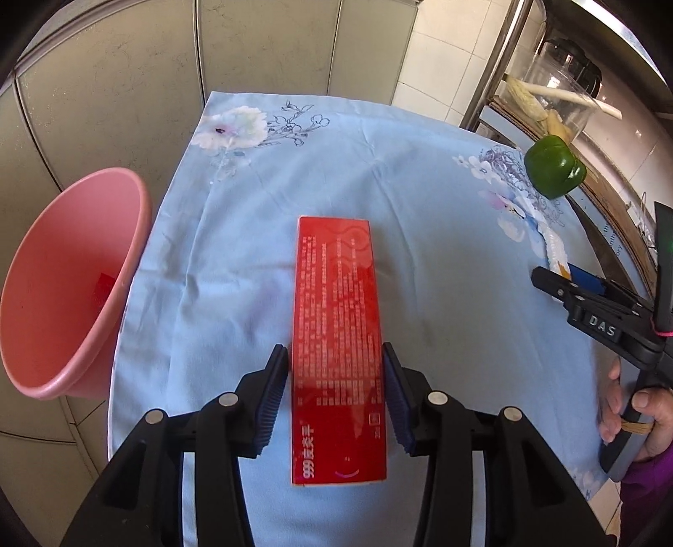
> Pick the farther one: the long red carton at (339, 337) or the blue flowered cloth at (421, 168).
blue flowered cloth
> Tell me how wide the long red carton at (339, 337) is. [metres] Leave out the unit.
0.04
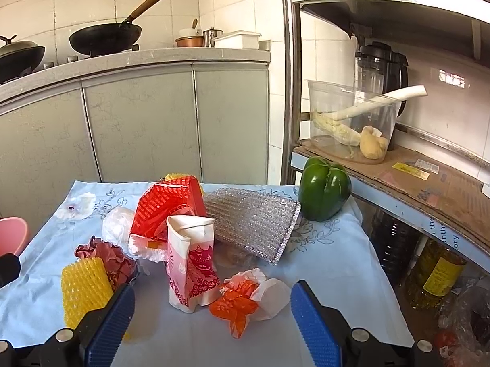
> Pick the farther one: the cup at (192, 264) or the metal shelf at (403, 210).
metal shelf
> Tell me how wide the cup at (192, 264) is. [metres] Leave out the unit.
0.05
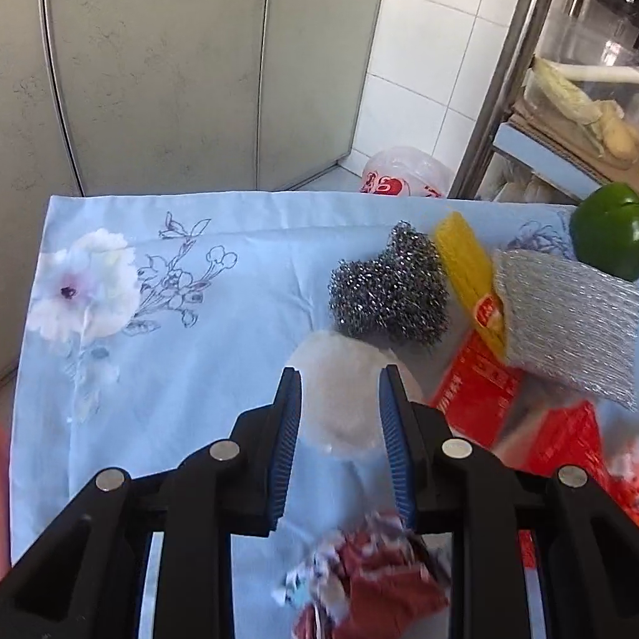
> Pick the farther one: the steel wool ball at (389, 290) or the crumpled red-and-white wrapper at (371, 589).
steel wool ball
